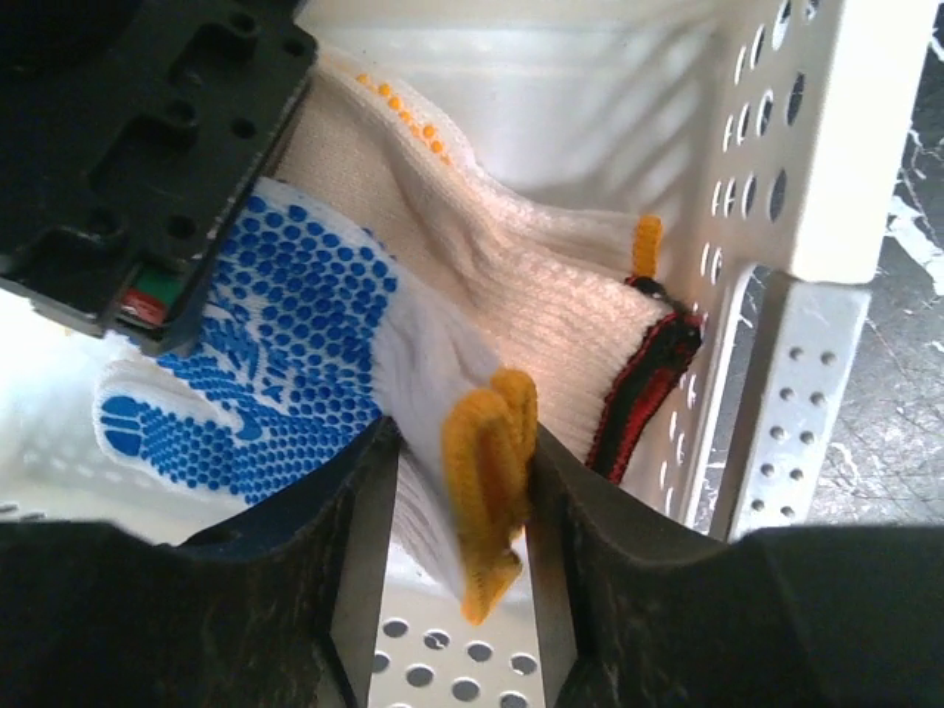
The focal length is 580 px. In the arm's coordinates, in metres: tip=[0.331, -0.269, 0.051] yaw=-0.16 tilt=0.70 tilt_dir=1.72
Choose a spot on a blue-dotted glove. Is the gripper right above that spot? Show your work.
Blue-dotted glove: at (280, 339)
Going straight down, the gripper lands at: (457, 431)
Offset right in the picture: about -0.038 m
Offset up in the picture: about 0.025 m
Picture right, in the arm's axes = (cos(yaw), sin(yaw)) = (cos(-0.16), sin(-0.16)) = (0.987, -0.159)
Picture up, in the arm's axes = (-sin(yaw), cos(yaw)) = (0.159, 0.987)
Move = offset right * picture right + offset up * picture up = -0.038 * (0.987, -0.159) + 0.025 * (0.159, 0.987) = (-0.034, 0.031) m
New position = tip + move = (0.331, -0.269) + (-0.034, 0.031) = (0.297, -0.238) m
Length of the move = sqrt((-0.034)^2 + 0.031^2) = 0.046 m
Lined up (within 0.02 m)? 0.046 >= 0.02, so no
